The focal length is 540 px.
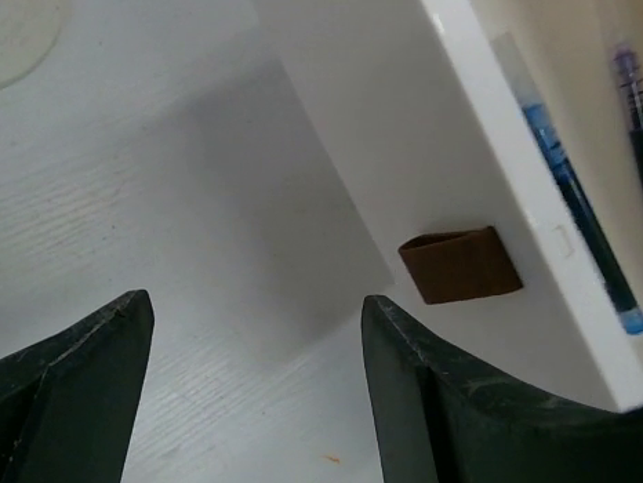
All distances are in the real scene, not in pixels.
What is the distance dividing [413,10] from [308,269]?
0.793ft

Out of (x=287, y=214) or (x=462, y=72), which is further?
(x=287, y=214)

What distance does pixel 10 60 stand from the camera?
28.0 cm

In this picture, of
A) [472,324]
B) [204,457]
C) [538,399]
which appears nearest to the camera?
[538,399]

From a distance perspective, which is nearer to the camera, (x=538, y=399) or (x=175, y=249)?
(x=538, y=399)

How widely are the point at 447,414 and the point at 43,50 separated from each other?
0.303 meters

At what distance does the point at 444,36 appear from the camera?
133 millimetres

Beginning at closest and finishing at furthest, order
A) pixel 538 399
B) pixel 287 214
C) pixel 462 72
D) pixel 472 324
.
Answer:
pixel 538 399
pixel 462 72
pixel 472 324
pixel 287 214

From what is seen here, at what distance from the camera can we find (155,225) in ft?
1.034

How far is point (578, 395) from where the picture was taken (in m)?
0.161

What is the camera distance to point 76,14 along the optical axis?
30.0cm

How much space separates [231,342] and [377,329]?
0.220 meters

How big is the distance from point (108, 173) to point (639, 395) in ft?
0.887

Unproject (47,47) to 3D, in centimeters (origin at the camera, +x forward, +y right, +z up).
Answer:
(29.0, -15.3, 10.9)

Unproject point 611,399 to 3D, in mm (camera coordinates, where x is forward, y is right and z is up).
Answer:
(153, 79, -43)

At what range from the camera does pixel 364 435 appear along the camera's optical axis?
1.223 ft

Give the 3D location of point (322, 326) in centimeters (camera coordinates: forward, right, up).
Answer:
(36.3, 0.0, -5.7)

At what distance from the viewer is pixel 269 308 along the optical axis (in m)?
0.346

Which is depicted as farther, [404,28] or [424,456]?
[404,28]

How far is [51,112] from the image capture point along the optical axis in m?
0.291

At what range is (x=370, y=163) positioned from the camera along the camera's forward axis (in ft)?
0.599

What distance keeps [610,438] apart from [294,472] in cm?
33.3

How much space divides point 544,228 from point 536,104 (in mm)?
101
